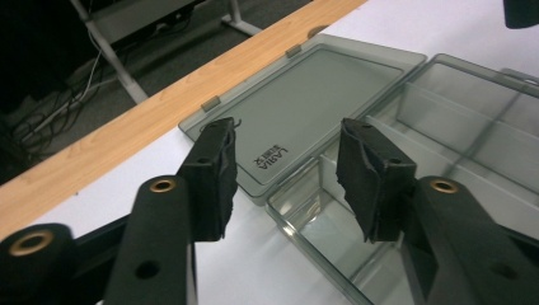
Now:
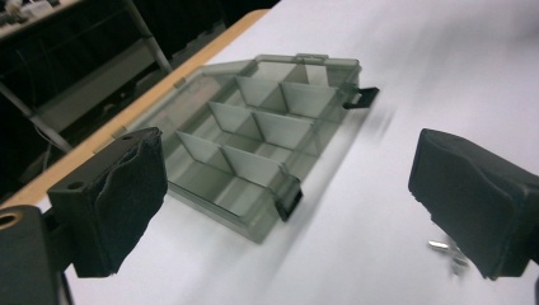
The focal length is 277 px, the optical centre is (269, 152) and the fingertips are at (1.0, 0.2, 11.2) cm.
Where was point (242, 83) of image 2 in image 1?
[410, 93]
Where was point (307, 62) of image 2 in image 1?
[527, 92]
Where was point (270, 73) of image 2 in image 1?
[453, 88]
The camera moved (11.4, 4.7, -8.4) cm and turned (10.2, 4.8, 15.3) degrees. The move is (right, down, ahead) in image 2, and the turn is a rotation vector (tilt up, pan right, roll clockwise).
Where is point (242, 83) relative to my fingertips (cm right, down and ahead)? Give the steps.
In image 1: (410, 93)
Lens distortion: small
With the camera's turn undone = (410, 93) rotated by (-10.2, -4.8, -15.3) degrees = (366, 114)
Disparity in x = 366 - 242 = 124 px
Pixels from centre = 366 - 269 = 97 px
Depth = (focal length * move right - pixels from centre * move ahead) / disparity = (277 * 11.4 - 97 * (-8.4)) / 124 = (3157.8 - (-814.8)) / 124 = 3972.6 / 124 = 32.0 cm
Right of the camera = (x - centre x) * depth / focal length = (242 - 269) * 32.0 / 277 = -3.1 cm
Down from the camera = (y - centre y) * depth / focal length = (83 - 152) * 32.0 / 277 = -8.0 cm
From the fingertips = (right, down, depth) - fingertips = (-3.1, -8.0, 32.0) - (1.0, 0.2, 11.2) = (-4.1, -8.2, 20.8) cm
Between the fingers? no
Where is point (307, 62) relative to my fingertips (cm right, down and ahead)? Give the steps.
In image 1: (527, 92)
Lens distortion: small
With the camera's turn undone = (527, 92) rotated by (-10.2, -4.8, -15.3) degrees = (462, 88)
Disparity in x = 462 - 307 = 155 px
Pixels from centre = 462 - 269 = 193 px
Depth = (focal length * move right - pixels from centre * move ahead) / disparity = (277 * 11.4 - 193 * (-8.4)) / 155 = (3157.8 - (-1621.2)) / 155 = 4779 / 155 = 30.8 cm
Right of the camera = (x - centre x) * depth / focal length = (307 - 269) * 30.8 / 277 = 4.2 cm
Down from the camera = (y - centre y) * depth / focal length = (62 - 152) * 30.8 / 277 = -10.0 cm
From the fingertips = (right, down, depth) - fingertips = (4.2, -10.0, 30.8) - (1.0, 0.2, 11.2) = (3.2, -10.2, 19.6) cm
Between the fingers? no
